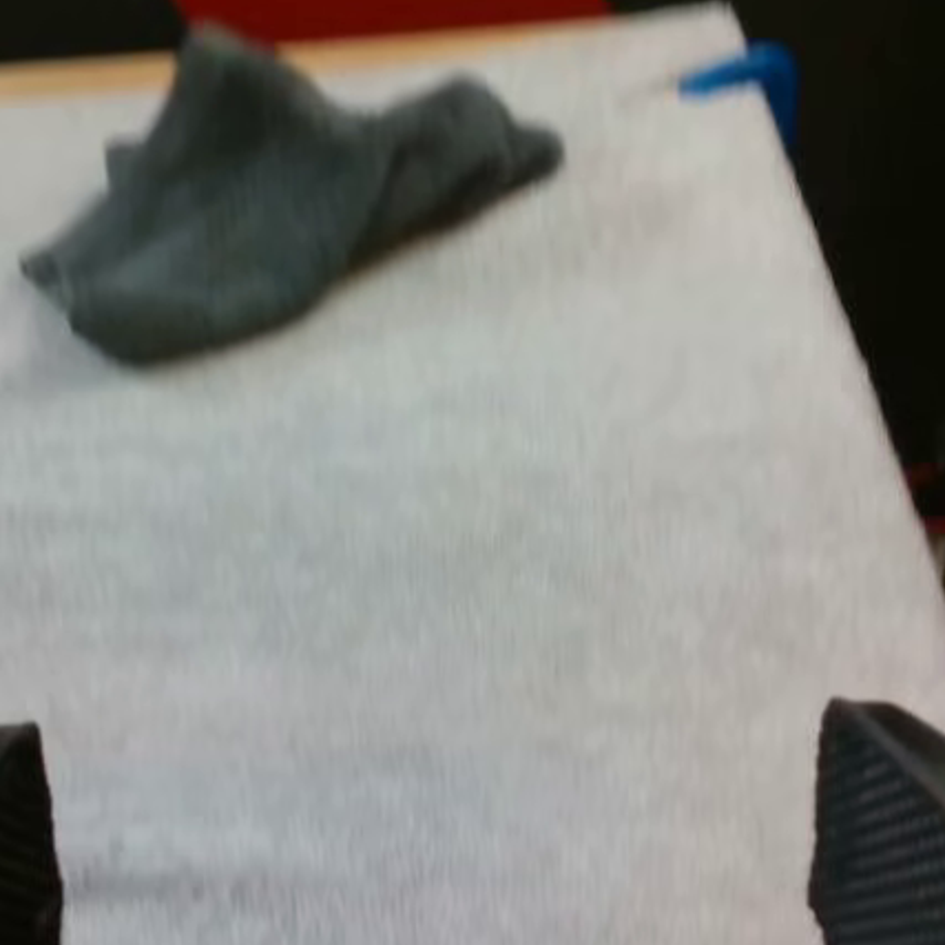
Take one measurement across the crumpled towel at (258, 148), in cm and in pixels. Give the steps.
True span ≈ 10.7 cm
Endpoints: (193, 33), (335, 283)
Span in pixels = √((335 − 193)² + (283 − 33)²) = 288 px
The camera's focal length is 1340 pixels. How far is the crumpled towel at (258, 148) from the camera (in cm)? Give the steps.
Distance from the camera = focal length × true span / span in pixels = 1340 × 10.7 / 288 = 49.8 cm
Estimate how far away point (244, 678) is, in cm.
41.6
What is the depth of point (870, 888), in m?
0.10
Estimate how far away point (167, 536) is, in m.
0.46
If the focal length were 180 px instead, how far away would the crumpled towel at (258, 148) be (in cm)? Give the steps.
Distance from the camera = focal length × true span / span in pixels = 180 × 10.7 / 288 = 6.7 cm
